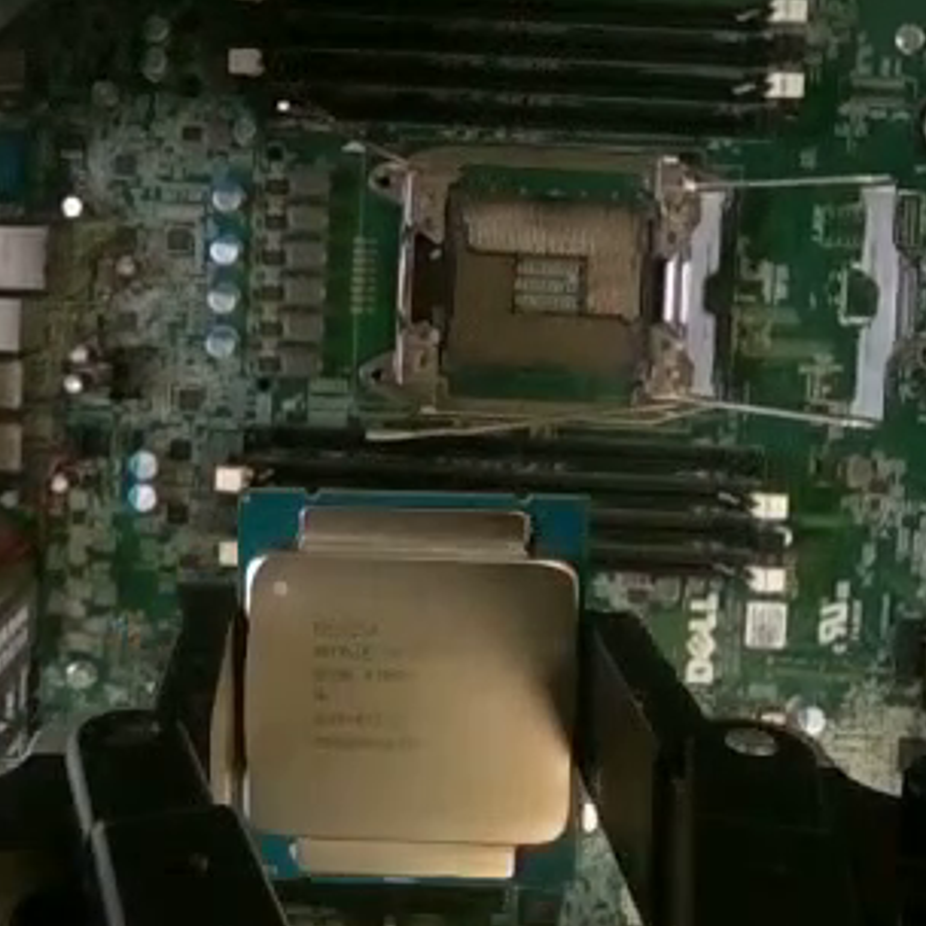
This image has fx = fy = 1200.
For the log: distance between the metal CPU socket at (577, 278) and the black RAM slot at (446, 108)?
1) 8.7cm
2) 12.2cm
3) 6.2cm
3) 6.2cm
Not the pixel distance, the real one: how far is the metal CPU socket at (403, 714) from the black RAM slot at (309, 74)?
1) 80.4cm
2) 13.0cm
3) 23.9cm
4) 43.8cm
3) 23.9cm
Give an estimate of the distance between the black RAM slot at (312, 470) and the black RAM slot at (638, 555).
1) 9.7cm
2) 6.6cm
1) 9.7cm
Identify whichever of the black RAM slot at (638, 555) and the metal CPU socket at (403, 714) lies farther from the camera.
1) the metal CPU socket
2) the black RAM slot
2) the black RAM slot
